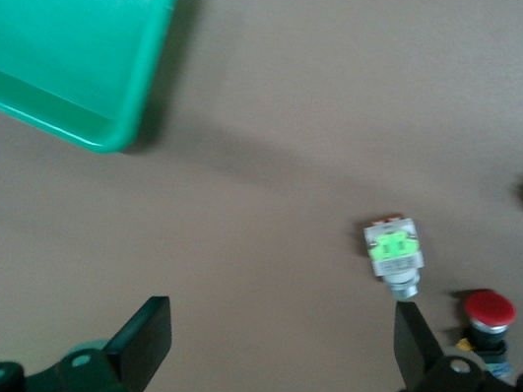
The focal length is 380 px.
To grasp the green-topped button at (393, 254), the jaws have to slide right.
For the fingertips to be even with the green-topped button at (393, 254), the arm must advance 5 in.
